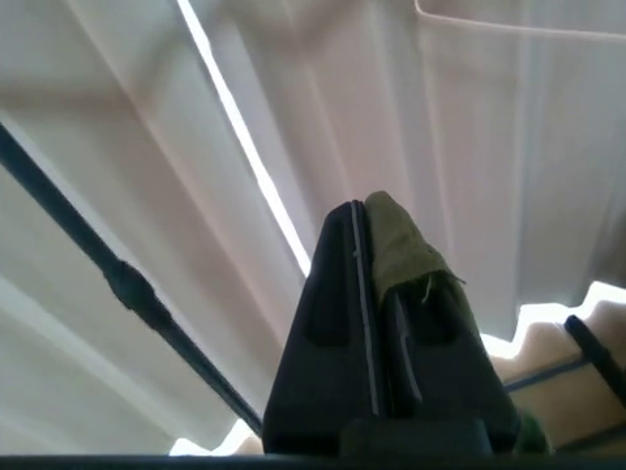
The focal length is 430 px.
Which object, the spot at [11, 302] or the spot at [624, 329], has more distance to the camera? the spot at [624, 329]
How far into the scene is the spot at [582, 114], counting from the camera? approx. 63.9 cm
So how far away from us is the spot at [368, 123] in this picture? approx. 55.1 cm
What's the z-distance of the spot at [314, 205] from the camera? approx. 62.8 cm
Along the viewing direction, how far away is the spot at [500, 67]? approx. 54.0 cm
